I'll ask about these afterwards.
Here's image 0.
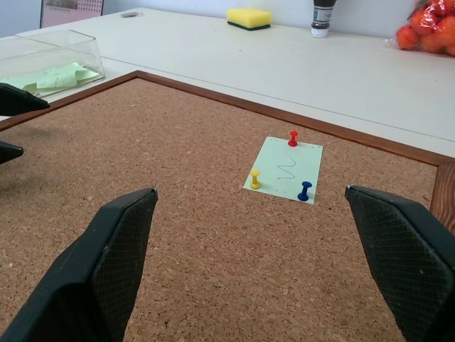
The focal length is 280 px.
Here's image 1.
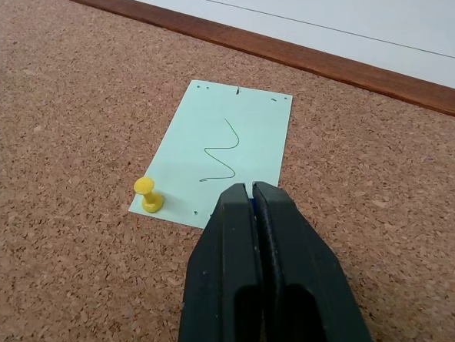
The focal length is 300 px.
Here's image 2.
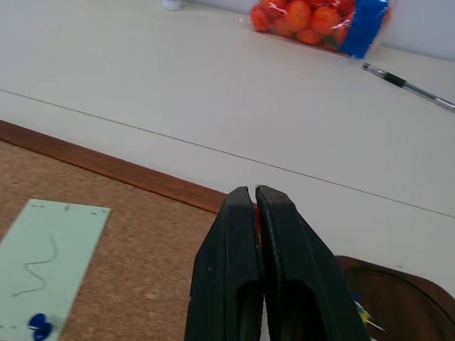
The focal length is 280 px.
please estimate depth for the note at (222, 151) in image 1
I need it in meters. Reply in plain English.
Estimated at 0.124 m.
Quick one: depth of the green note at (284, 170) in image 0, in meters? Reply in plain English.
The camera is 0.219 m from the green note at (284, 170) in image 0.
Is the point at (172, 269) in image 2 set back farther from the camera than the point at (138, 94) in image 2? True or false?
False.
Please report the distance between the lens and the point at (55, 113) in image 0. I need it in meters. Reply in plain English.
About 0.301 m from the camera.
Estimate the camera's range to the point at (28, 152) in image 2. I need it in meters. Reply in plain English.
It's about 0.201 m away.
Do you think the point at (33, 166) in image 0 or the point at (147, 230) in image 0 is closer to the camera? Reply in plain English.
The point at (147, 230) in image 0 is nearer.
